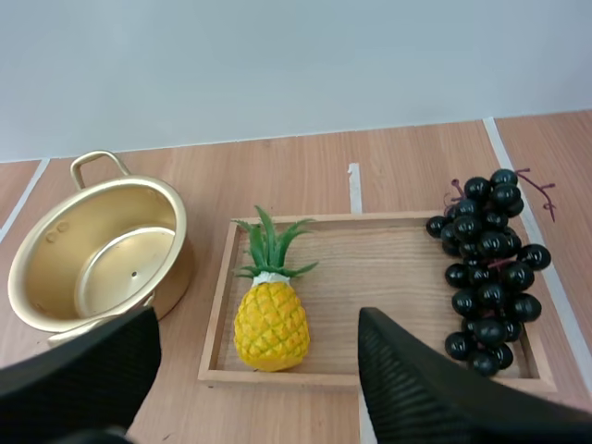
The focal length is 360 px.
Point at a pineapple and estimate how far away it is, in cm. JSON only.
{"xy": [272, 339], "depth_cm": 25.2}
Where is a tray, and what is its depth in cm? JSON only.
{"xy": [381, 261], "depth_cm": 33.5}
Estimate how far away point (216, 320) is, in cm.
31.1
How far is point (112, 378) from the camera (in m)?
0.09
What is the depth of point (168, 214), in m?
0.38
